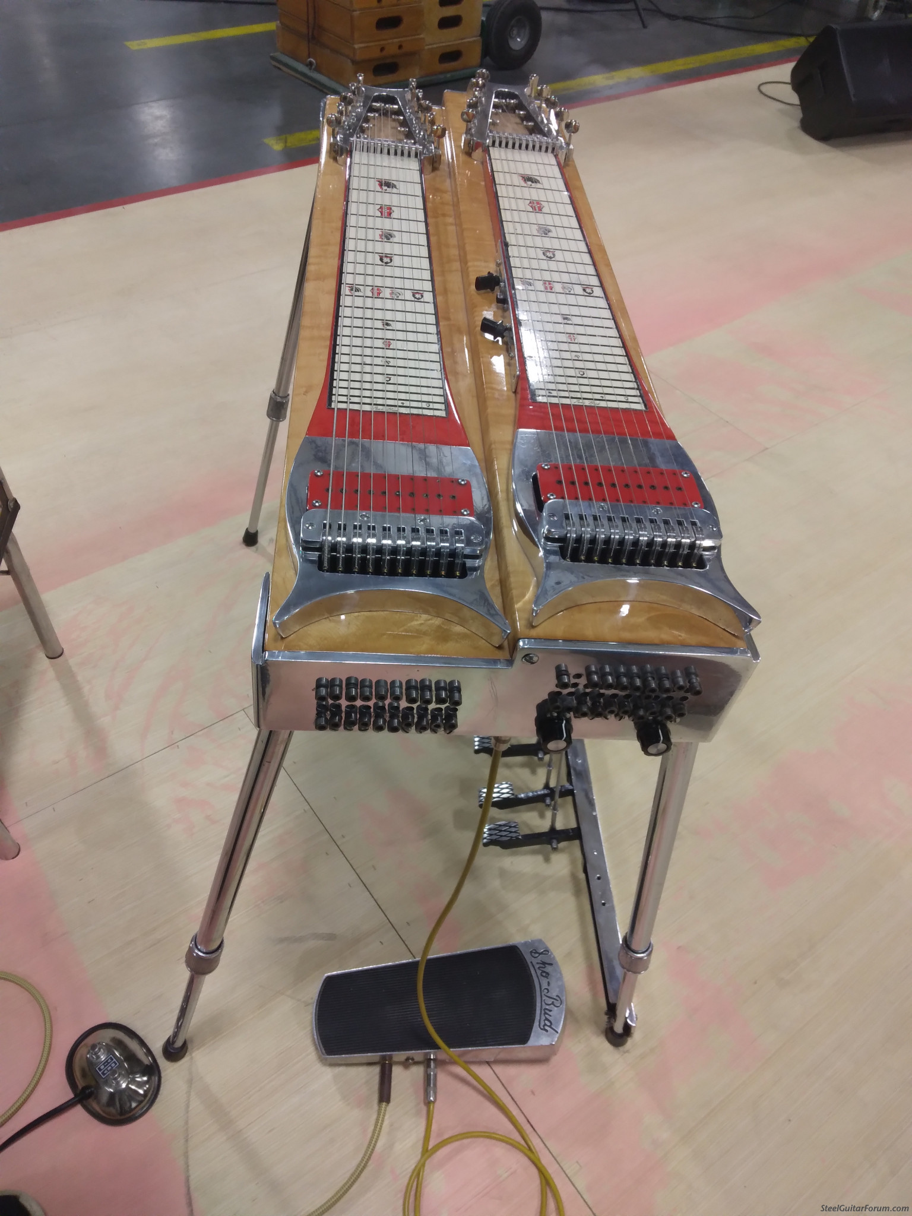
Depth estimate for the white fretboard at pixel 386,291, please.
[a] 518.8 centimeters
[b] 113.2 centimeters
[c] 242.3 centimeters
b
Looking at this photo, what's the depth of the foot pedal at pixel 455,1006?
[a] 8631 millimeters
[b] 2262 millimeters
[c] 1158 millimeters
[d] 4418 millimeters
c
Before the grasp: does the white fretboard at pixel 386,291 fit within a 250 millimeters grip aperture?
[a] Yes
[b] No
a
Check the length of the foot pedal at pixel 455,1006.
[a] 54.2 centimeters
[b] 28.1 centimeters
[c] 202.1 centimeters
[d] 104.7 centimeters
b
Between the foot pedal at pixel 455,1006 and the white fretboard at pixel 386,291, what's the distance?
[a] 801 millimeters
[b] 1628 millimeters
a
